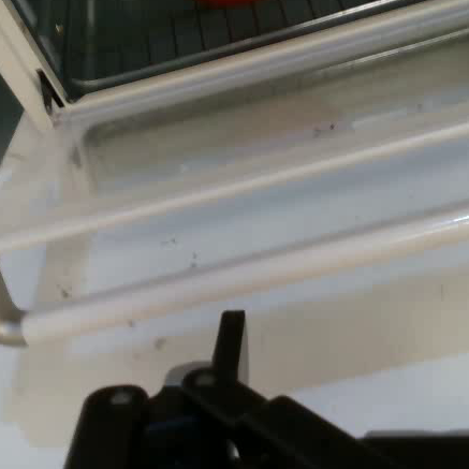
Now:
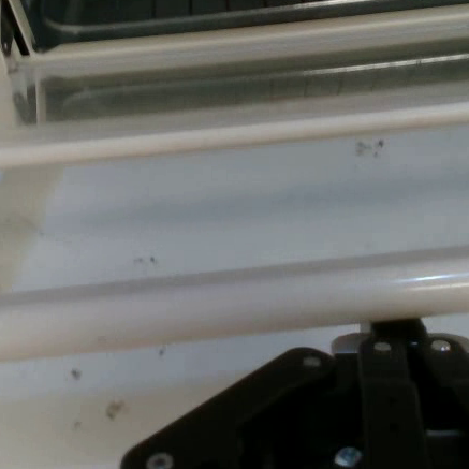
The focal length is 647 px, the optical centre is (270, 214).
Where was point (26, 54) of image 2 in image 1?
[62, 106]
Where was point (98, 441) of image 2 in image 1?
[151, 364]
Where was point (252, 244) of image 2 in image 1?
[242, 218]
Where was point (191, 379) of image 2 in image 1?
[208, 317]
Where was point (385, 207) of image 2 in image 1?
[336, 177]
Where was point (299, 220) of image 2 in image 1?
[274, 196]
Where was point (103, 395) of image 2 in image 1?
[151, 335]
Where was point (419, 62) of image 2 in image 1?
[348, 64]
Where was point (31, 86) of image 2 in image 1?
[68, 128]
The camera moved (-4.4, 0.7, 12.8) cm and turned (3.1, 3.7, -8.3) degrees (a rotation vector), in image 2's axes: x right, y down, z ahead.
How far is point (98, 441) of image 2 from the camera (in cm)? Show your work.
Same point in image 1: (151, 364)
Lens distortion: small
Without the rotation = (151, 364) rotated by (-3.1, -3.7, 8.3) degrees = (82, 381)
Parallax in y = 381 − 441 = -60 px
Pixels from centre = 381 − 214 = 167 px
Depth = (focal length × move down − pixels from centre × move ahead) ÷ parallax = (647 × 0.7 − 167 × 12.8) ÷ (-60) = (452.9 − 2137.6) ÷ (-60) = -1684.7 ÷ (-60) = 28.1 cm
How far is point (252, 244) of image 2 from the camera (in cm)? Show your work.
Same point in image 1: (242, 218)
Lens distortion: small
Without the rotation = (242, 218) rotated by (-3.1, -3.7, 8.3) degrees = (197, 246)
Parallax in x = 197 − 252 = -55 px
Pixels from centre = 197 − 270 = -73 px
Depth = (focal length × move right − pixels from centre × move ahead) ÷ parallax = (647 × (-4.4) − (-73) × 12.8) ÷ (-55) = (-2846.8 − (-934.4)) ÷ (-55) = -1912.4 ÷ (-55) = 34.8 cm
